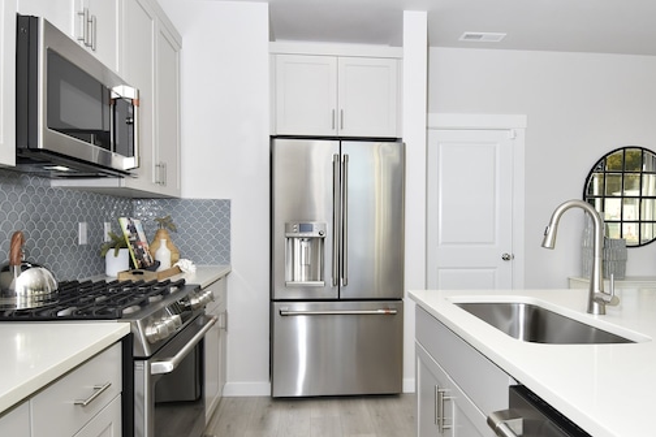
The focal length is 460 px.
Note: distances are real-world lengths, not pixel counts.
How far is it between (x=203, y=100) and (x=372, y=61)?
48.8 inches

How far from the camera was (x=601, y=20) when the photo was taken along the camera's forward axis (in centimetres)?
340

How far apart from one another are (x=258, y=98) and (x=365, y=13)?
1.01m

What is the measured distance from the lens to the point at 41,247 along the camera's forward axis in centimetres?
210

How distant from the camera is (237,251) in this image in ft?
10.7

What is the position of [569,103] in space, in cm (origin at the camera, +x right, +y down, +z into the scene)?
(215, -102, 404)

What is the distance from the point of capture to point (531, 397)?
96 cm

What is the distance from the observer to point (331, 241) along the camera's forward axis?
3045 mm

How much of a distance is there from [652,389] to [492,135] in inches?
137

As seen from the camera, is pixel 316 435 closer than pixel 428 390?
No

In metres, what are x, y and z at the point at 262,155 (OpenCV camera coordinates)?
(-0.46, -0.45, 3.27)

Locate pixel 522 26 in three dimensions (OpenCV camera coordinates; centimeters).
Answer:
(151, -149, 355)

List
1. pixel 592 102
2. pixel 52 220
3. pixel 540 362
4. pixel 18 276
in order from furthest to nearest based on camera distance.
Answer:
pixel 592 102
pixel 52 220
pixel 18 276
pixel 540 362

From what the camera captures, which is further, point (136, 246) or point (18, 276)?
point (136, 246)

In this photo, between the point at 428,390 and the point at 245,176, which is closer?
the point at 428,390

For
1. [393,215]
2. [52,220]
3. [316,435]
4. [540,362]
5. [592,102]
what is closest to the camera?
[540,362]

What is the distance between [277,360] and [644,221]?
346 cm

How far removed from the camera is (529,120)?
4.02m

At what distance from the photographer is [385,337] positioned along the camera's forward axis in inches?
122

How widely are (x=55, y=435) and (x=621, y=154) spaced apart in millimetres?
4559

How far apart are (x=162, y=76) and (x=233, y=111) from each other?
22.3 inches

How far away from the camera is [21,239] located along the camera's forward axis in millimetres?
1581

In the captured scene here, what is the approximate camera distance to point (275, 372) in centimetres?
305
